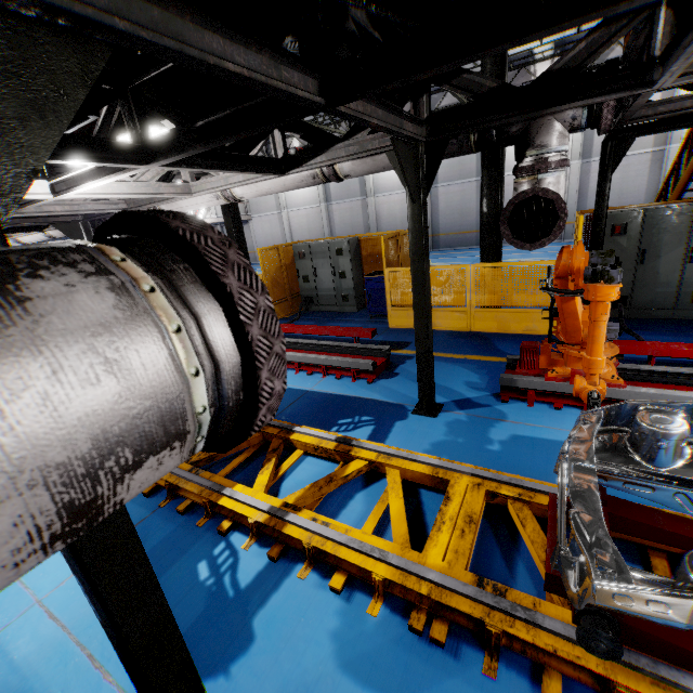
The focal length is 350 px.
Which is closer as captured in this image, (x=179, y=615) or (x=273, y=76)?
(x=273, y=76)

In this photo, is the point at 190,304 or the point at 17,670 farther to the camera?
the point at 17,670

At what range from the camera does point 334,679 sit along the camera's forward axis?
7.18 ft

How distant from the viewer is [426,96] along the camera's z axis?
11.9 ft

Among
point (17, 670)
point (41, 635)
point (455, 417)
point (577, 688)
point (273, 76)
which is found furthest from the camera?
point (455, 417)

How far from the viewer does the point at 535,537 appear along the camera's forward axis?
2740mm

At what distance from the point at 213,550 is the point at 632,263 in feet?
28.8

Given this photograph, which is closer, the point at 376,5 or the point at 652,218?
the point at 376,5

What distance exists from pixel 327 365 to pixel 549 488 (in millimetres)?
4086

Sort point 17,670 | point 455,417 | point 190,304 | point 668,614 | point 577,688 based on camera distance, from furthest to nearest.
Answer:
point 455,417 > point 17,670 > point 577,688 > point 668,614 > point 190,304

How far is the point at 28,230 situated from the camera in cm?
863

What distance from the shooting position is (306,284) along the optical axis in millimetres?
11305

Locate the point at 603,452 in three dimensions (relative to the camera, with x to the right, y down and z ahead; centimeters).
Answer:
(199, 82, 269)

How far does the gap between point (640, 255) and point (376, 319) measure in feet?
19.2

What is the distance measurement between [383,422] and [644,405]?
2868mm

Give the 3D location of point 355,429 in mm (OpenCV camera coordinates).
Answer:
(127, 1139, 4766)

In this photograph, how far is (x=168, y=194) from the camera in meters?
5.45

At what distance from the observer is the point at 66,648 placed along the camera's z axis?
2.56 metres

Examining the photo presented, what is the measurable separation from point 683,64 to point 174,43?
319 cm

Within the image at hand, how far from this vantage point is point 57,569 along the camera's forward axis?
3.23 metres

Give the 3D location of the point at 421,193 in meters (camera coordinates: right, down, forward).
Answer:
(0.85, -1.73, 3.92)

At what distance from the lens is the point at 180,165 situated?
3.49 meters

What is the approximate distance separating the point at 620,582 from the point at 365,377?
182 inches
